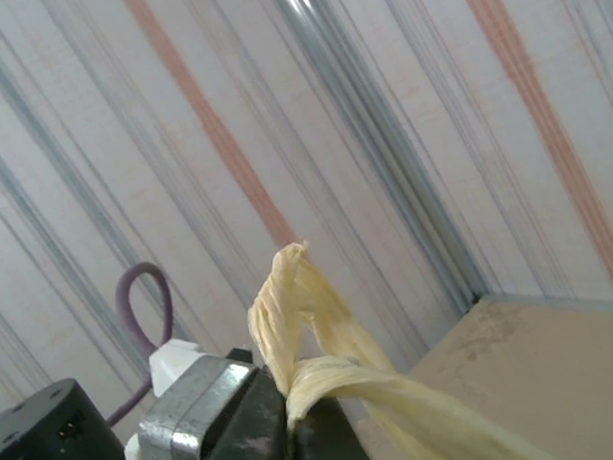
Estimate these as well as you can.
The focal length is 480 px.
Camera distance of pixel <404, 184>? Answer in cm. 89.2 centimeters
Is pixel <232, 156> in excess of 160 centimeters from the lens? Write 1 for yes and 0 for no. 0
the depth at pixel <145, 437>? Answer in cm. 13.7 centimeters
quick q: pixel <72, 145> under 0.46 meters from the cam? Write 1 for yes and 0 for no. 0
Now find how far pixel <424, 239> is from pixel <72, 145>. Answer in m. 0.626 meters
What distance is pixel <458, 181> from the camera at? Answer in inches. 32.2 inches
